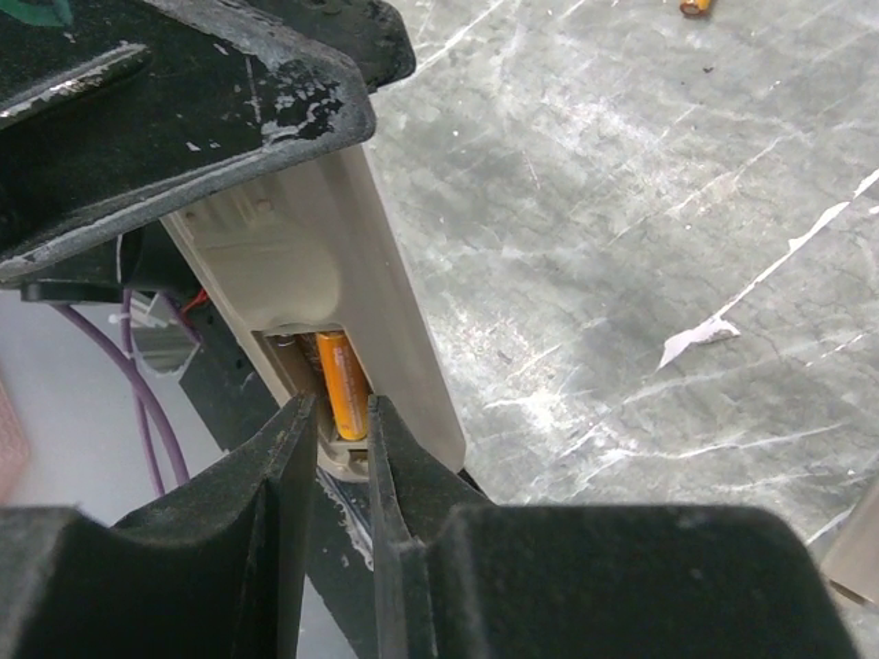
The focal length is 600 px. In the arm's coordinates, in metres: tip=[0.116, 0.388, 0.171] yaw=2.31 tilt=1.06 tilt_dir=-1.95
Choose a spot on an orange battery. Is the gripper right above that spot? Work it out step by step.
Orange battery: at (345, 378)
Spot straight below the gripper: (347, 400)
Error right in the image: about 0.001 m
Error up in the image: about 0.006 m
Image right, in the arm's axes = (cos(yaw), sin(yaw)) = (cos(2.31), sin(2.31)) = (-0.674, 0.739)
Image up, in the arm's axes = (-sin(yaw), cos(yaw)) = (-0.739, -0.674)
Move = error right * image right + error up * image up = 0.001 * (-0.674, 0.739) + 0.006 * (-0.739, -0.674) = (-0.005, -0.003) m
Goal = tip + move = (0.116, 0.388) + (-0.005, -0.003) = (0.111, 0.385) m
Length of the move = sqrt((-0.005)^2 + (-0.003)^2) = 0.006 m
Lined up (within 0.02 m)? 0.006 < 0.02, so yes
